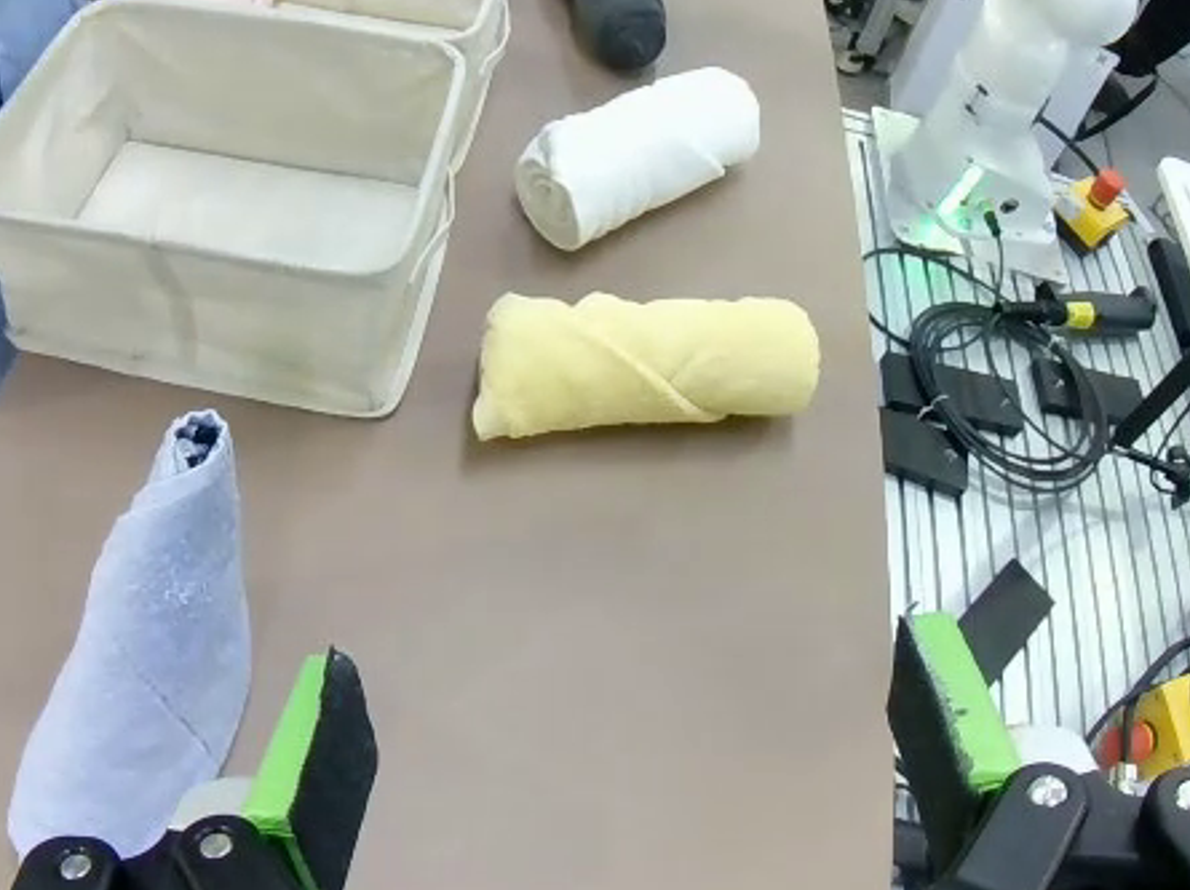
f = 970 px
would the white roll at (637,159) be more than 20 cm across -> no
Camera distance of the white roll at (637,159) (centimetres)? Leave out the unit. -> 69.1
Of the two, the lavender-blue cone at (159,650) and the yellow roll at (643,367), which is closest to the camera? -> lavender-blue cone
